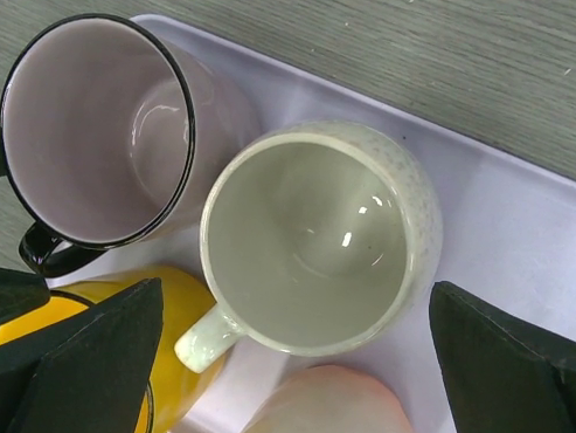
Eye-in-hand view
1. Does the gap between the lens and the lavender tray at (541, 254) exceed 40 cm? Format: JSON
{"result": false}
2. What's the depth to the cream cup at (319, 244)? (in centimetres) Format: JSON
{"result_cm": 24.1}
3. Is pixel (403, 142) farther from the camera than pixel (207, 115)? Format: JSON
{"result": true}
